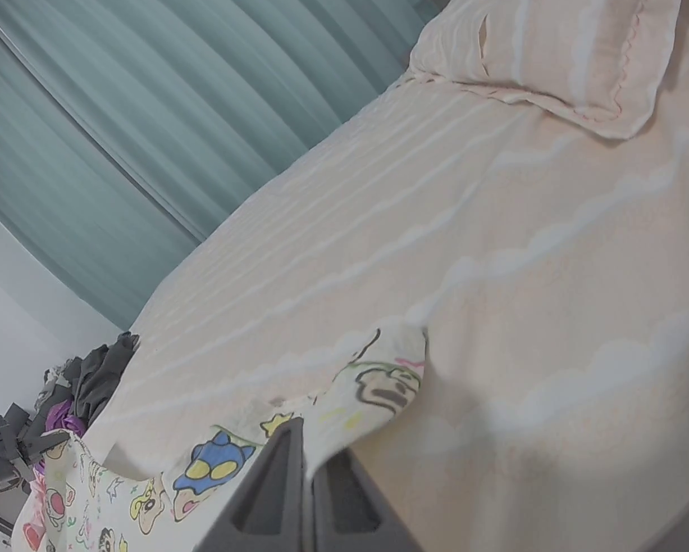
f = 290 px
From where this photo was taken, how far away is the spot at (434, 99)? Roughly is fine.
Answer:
16 inches
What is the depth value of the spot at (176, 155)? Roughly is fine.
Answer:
50 inches
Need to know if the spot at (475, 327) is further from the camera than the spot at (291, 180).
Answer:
no
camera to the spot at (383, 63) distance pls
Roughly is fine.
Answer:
42 inches
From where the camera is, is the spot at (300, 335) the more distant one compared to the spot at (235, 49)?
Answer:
no
